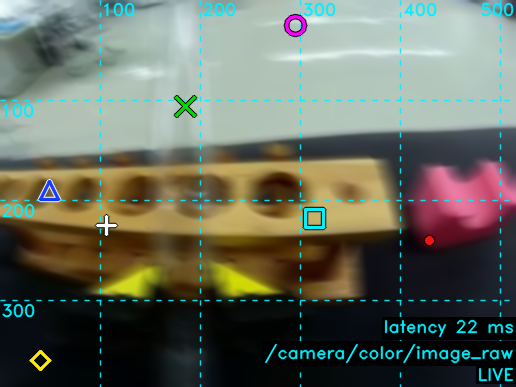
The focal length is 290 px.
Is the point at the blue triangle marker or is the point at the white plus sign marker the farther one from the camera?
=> point at the blue triangle marker
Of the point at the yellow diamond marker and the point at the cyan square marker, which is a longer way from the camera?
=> point at the yellow diamond marker
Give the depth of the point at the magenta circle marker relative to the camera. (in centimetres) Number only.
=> 262.1
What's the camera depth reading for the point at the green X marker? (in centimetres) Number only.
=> 9.6
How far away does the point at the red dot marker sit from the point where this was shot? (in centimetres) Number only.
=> 17.3
